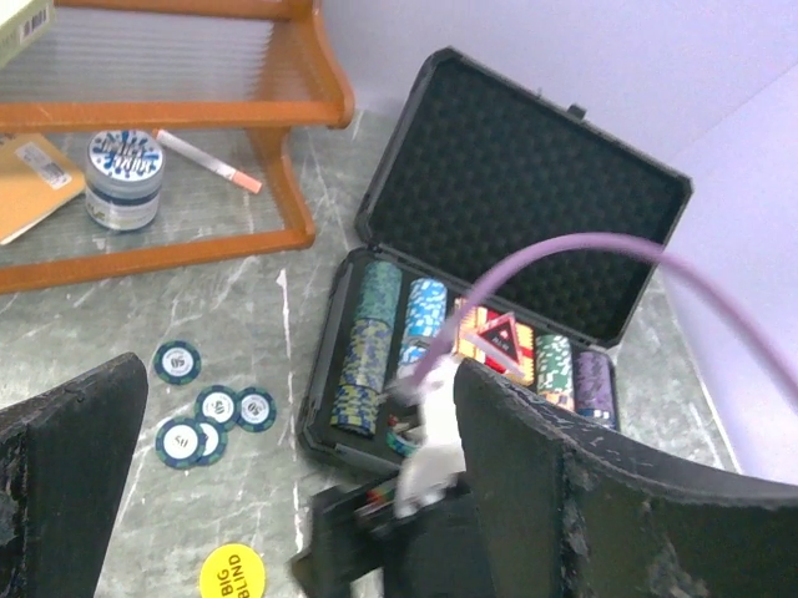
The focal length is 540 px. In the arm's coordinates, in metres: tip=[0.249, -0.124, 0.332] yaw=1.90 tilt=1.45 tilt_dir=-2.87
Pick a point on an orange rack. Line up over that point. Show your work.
Orange rack: pixel (167, 249)
Where the gripper would land: (147, 530)
Error right in the picture ≈ -0.025 m, ignoring height (the point only appears right of the landing spot because of the viewpoint)
Error up in the picture ≈ 0.236 m
Picture right, in the arm's axes = (cos(yaw), sin(yaw)) = (cos(1.90), sin(1.90)) = (-0.323, 0.946)
Picture up, in the arm's axes = (-sin(yaw), cos(yaw)) = (-0.946, -0.323)
Move = error right * picture right + error up * picture up = -0.025 * (-0.323, 0.946) + 0.236 * (-0.946, -0.323) = (-0.215, -0.100) m
Goal = tip + move = (0.249, -0.124) + (-0.215, -0.100) = (0.034, -0.224) m
Distance to move = sqrt((-0.215)^2 + (-0.100)^2) = 0.237 m
Lined up before the move (within 0.02 m)? 0.237 >= 0.02, so no
